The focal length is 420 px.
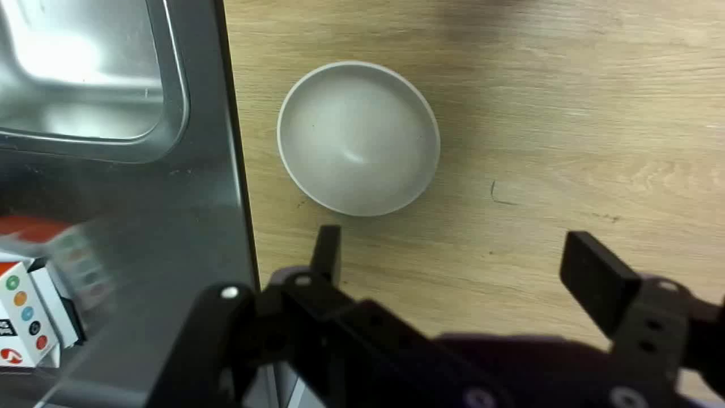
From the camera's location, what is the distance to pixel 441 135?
0.413 meters

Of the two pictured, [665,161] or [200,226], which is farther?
[200,226]

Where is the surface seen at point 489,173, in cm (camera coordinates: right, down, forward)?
(12.7, -3.2, 42.7)

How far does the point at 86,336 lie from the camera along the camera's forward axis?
0.689 metres

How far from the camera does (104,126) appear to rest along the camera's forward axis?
0.473 metres

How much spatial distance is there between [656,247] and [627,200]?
0.230 ft

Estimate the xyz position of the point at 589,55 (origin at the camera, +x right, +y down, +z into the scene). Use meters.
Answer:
(0.191, -0.127, 0.355)

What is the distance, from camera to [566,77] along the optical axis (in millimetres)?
367

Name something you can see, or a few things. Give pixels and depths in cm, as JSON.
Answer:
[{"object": "sink", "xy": [176, 101], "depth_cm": 44.0}, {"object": "bowl", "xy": [359, 139], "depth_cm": 42.3}]

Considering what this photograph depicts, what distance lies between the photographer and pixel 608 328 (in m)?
0.132

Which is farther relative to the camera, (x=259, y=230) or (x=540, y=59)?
(x=259, y=230)

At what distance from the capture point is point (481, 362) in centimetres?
8.8

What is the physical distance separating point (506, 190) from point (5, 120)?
1.910ft

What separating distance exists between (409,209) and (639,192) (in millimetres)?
229

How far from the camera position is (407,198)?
38.6 cm

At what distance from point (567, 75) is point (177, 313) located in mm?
594

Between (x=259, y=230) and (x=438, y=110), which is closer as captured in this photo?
(x=438, y=110)

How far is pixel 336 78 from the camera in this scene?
0.375 m
